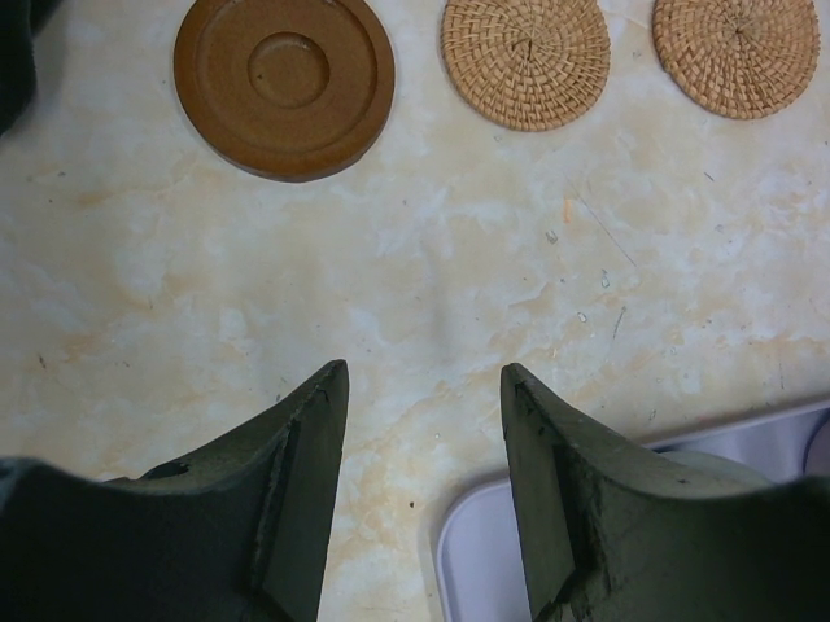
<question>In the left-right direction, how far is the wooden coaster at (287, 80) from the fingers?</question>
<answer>left: 7.2 centimetres</answer>
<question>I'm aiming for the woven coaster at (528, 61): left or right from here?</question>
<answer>right</answer>
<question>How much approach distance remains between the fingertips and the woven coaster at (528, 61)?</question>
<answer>roughly 20.3 centimetres</answer>
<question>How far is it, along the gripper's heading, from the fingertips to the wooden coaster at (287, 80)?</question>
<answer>roughly 17.6 centimetres</answer>
